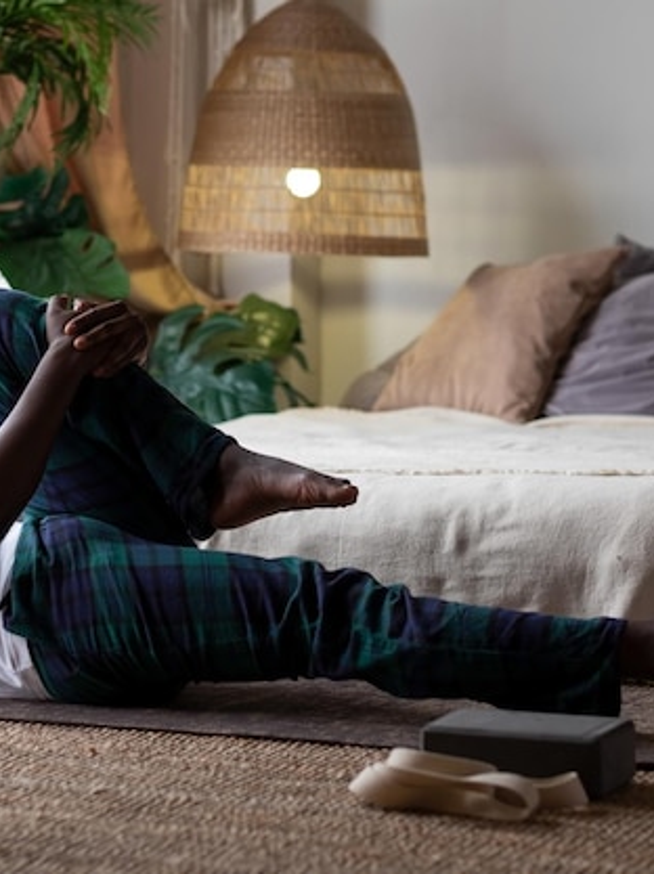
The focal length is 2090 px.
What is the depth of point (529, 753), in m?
2.271
